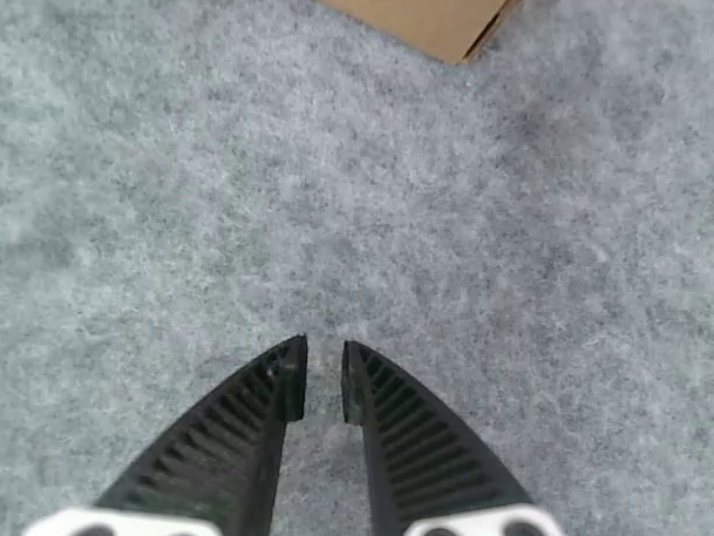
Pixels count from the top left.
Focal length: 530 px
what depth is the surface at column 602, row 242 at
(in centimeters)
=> 15.3
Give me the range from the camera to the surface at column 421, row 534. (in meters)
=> 0.073
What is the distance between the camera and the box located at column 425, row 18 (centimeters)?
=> 13.8
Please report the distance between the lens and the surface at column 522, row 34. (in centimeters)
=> 15.4
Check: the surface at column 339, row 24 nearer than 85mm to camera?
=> No
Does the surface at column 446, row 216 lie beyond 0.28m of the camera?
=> No
